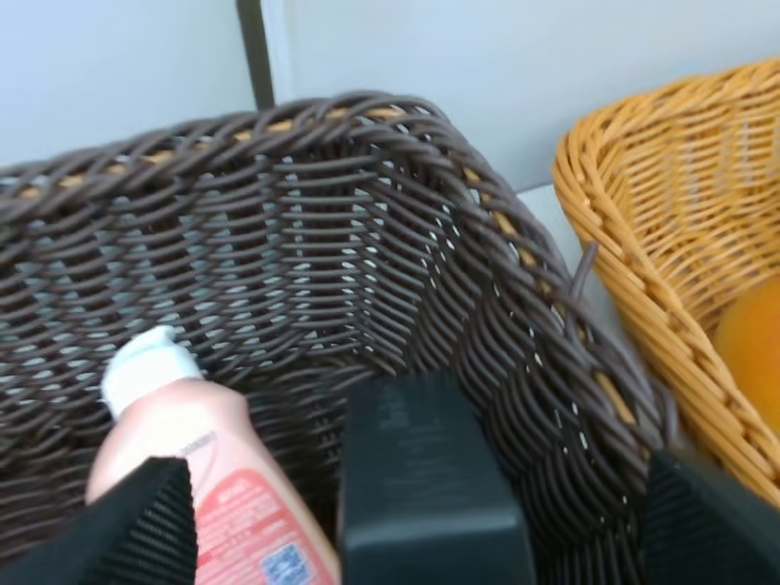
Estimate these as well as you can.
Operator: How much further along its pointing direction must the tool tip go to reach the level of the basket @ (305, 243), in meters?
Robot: Approximately 0.121 meters.
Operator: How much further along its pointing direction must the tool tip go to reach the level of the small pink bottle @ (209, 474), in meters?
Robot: Approximately 0.061 meters.
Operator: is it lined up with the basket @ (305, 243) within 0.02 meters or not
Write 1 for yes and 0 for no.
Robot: 0
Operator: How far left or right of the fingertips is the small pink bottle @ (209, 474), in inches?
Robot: Left 2.1 inches.
